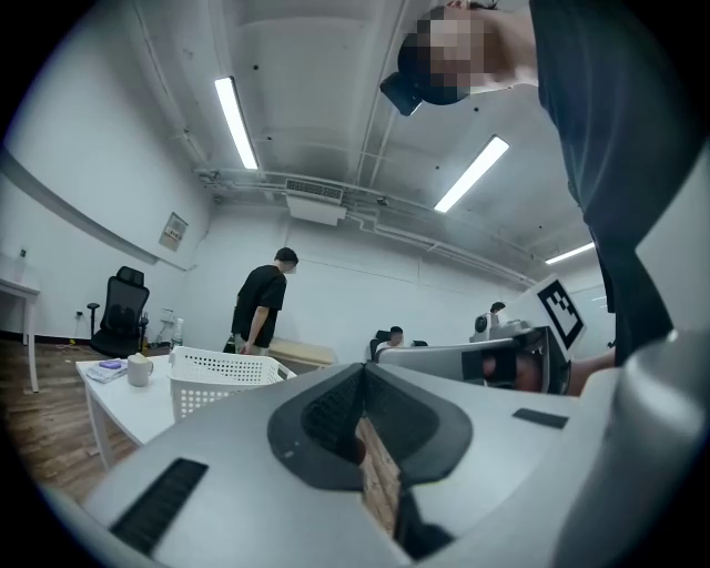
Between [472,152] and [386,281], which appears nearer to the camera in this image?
[472,152]

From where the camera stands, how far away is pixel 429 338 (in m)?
2.90

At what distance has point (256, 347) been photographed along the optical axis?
124.0 centimetres

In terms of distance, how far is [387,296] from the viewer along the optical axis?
297.5cm

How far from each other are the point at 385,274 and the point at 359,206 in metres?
1.28

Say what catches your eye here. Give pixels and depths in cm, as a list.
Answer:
- basket [223,374]: 44.7 cm

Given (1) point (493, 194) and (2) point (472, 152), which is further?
(1) point (493, 194)

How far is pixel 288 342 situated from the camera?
2.33 m

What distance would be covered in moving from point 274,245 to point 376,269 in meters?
1.92

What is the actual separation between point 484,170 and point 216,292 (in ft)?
13.63

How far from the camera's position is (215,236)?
2619mm

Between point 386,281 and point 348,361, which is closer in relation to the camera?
point 348,361

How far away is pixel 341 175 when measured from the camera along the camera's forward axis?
2.50 m

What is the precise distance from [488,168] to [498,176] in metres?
1.36

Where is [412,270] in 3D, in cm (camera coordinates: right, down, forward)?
(106.3, -25.8, 317.6)

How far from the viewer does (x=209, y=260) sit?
98.78 inches

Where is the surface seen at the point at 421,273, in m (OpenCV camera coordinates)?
(1.253, -0.196, 3.192)

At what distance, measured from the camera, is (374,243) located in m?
3.18
